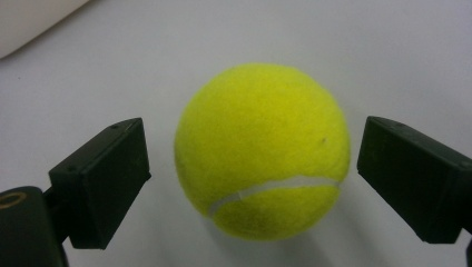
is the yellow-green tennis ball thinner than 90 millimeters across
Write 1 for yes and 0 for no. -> 1
